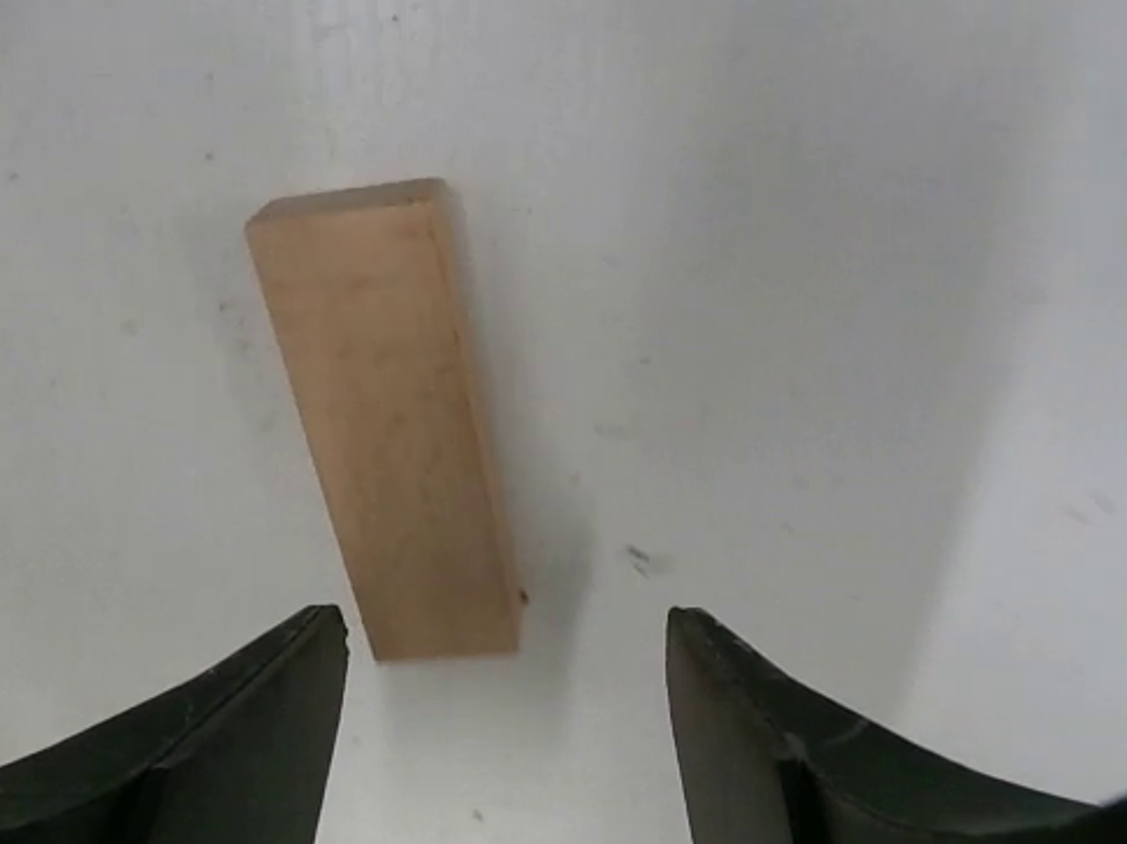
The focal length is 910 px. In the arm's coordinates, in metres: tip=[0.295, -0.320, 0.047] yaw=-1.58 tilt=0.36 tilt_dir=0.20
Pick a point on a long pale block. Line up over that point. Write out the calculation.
Long pale block: pixel (355, 267)
Spot straight below the gripper: (513, 548)
Offset right in the picture ~ -0.022 m
Offset up in the picture ~ 0.053 m
Picture right, in the arm's axes = (cos(yaw), sin(yaw)) = (cos(-1.58), sin(-1.58)) = (-0.009, -1.000)
Picture up, in the arm's axes = (-sin(yaw), cos(yaw)) = (1.000, -0.009)
Move = offset right * picture right + offset up * picture up = -0.022 * (-0.009, -1.000) + 0.053 * (1.000, -0.009) = (0.053, 0.022) m
New position = tip + move = (0.295, -0.320) + (0.053, 0.022) = (0.348, -0.298) m
Length of the move = sqrt(0.053**2 + 0.022**2) = 0.057 m
Lined up before moving (within 0.02 m)? 0.057 >= 0.02, so no
